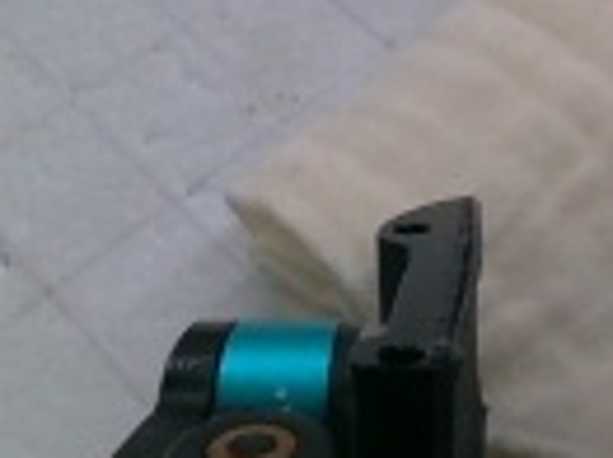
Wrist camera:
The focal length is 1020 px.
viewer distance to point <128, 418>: 125 millimeters
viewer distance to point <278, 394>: 80 millimeters
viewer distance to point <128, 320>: 132 millimeters
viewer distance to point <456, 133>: 127 millimeters
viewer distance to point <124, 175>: 144 millimeters
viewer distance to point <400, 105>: 131 millimeters
